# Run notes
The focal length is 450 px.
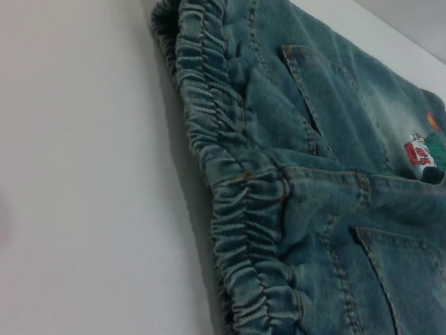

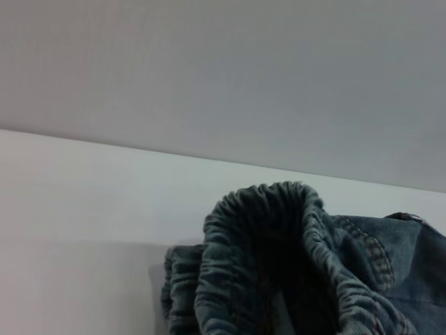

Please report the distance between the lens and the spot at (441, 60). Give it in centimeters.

37.9 cm

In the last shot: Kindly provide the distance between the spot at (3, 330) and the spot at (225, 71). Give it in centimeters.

21.5 cm

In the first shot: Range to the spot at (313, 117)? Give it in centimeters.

34.3 cm

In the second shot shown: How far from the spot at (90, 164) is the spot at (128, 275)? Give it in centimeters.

10.0 cm

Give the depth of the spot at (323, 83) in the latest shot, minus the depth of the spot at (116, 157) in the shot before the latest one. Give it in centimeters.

14.3 cm

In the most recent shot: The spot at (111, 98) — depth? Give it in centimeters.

31.7 cm

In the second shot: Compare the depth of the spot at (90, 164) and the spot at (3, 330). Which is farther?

The spot at (90, 164)

